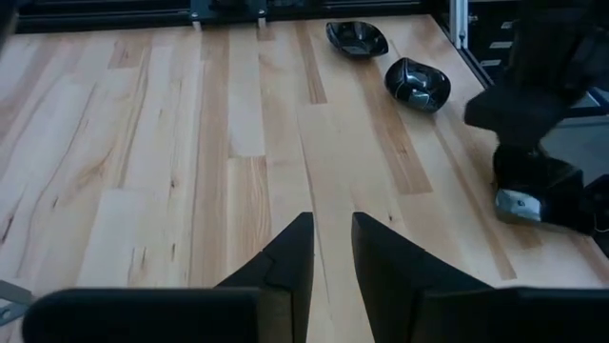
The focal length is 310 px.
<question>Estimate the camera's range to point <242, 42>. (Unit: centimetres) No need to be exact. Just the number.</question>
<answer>49</answer>
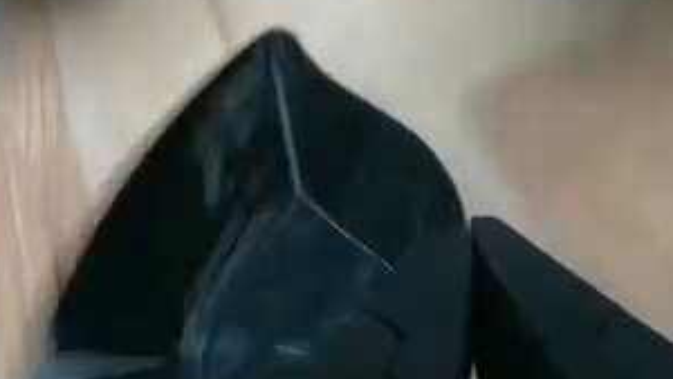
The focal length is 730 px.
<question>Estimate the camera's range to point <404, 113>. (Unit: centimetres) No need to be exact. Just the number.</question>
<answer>17</answer>
